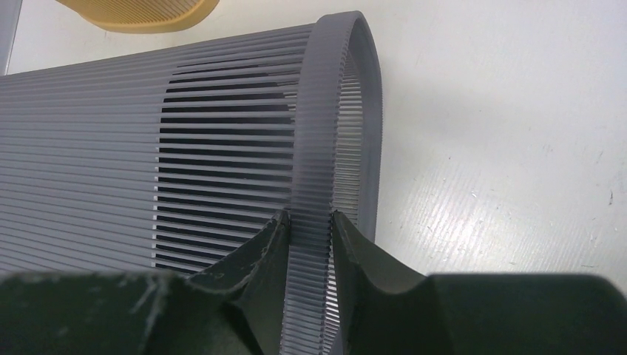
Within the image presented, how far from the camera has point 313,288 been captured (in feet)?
0.445

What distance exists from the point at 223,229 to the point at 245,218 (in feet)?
0.042

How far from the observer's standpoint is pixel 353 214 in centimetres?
26.5

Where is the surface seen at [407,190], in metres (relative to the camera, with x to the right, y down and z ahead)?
(0.103, 0.015, 0.348)

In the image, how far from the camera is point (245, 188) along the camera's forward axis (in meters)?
0.145

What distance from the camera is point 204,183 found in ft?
0.496

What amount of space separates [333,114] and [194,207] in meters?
0.079

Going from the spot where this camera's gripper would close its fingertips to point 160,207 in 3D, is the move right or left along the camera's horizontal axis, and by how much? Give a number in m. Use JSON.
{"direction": "left", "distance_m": 0.075}

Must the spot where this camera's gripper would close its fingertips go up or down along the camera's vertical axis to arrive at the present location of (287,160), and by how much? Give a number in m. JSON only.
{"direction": "up", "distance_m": 0.025}

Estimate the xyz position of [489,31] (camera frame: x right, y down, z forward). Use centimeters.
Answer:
(17.8, -14.6, 32.0)

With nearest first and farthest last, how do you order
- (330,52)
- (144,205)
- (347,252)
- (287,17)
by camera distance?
1. (347,252)
2. (330,52)
3. (144,205)
4. (287,17)

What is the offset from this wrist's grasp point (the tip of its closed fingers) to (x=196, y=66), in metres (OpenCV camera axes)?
(-0.058, -0.074, 0.014)

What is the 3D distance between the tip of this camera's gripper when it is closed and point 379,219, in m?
0.222

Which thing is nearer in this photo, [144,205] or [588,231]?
[144,205]

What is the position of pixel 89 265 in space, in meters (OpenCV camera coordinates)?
(-0.126, 0.050, 0.179)

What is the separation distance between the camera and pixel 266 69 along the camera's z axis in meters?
0.149

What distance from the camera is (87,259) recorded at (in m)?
0.179

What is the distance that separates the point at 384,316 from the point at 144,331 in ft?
0.107

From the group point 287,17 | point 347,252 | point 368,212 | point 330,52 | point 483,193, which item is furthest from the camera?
point 287,17

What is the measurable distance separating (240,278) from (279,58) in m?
0.109

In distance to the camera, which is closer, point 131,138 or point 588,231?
point 131,138

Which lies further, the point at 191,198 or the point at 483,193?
the point at 483,193

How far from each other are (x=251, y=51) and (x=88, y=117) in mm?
103

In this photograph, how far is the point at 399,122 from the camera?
1.139 feet

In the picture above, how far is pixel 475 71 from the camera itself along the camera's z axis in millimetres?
324

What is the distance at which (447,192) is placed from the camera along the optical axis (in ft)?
1.105

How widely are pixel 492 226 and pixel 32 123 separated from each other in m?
0.392
